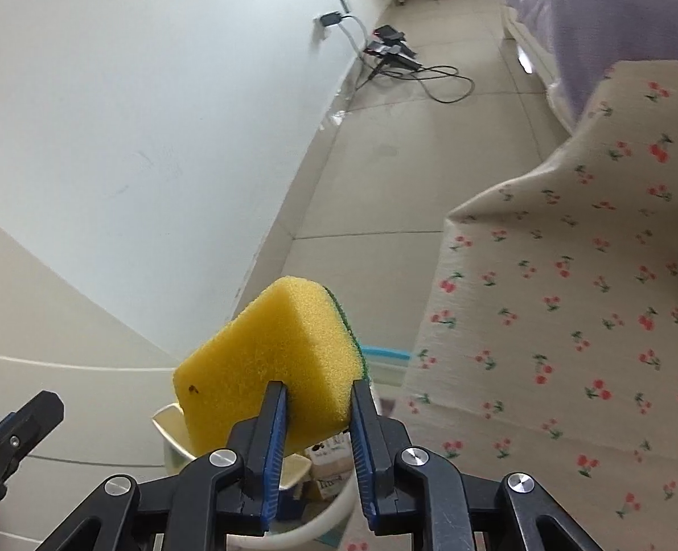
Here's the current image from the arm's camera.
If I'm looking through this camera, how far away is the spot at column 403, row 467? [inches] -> 2.8 inches
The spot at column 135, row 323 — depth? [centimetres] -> 45.0 centimetres
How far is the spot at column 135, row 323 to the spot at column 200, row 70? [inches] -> 18.6 inches
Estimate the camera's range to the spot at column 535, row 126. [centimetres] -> 77.2 centimetres
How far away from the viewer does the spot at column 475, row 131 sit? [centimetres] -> 83.6 centimetres
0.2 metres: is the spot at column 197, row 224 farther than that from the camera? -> Yes
